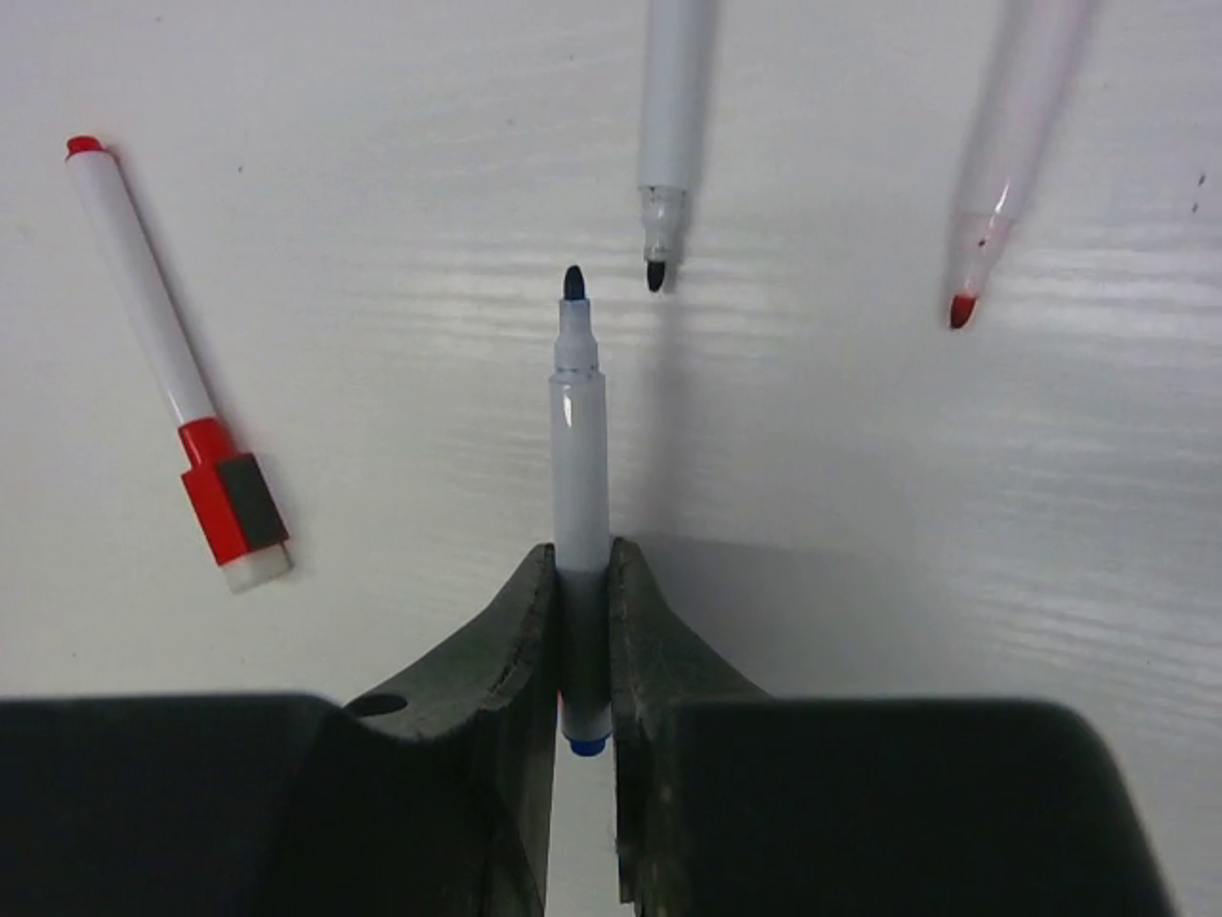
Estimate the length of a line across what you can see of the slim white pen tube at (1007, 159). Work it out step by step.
Real size ≈ 1.0 cm
Edge pixels: (972, 147), (1037, 169)
Size in pixels = sqrt((1037 - 972)^2 + (169 - 147)^2) = 69 px
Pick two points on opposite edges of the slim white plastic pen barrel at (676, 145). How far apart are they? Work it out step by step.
Real size ≈ 1.0 cm
Edge pixels: (641, 142), (698, 147)
Size in pixels = sqrt((698 - 641)^2 + (147 - 142)^2) = 57 px
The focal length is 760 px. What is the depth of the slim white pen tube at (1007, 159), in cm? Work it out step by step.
Depth = focal length * real size / size in pixels = 760 * 1.0 / 69 = 11.0 cm
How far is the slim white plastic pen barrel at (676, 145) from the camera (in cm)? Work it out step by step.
Depth = focal length * real size / size in pixels = 760 * 1.0 / 57 = 13.3 cm
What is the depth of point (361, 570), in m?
0.17
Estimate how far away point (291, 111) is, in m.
0.16
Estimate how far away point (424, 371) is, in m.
0.16
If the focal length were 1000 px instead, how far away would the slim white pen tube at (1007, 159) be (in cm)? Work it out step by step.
Depth = focal length * real size / size in pixels = 1000 * 1.0 / 69 = 14.5 cm
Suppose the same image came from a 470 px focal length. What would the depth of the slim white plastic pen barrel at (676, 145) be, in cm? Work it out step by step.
Depth = focal length * real size / size in pixels = 470 * 1.0 / 57 = 8.2 cm
